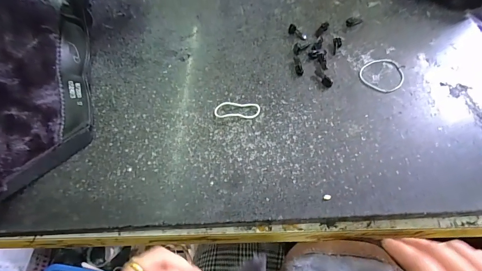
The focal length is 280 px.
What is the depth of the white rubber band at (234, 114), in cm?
32.3
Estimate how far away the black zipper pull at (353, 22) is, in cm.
40.2
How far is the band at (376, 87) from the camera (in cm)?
34.9
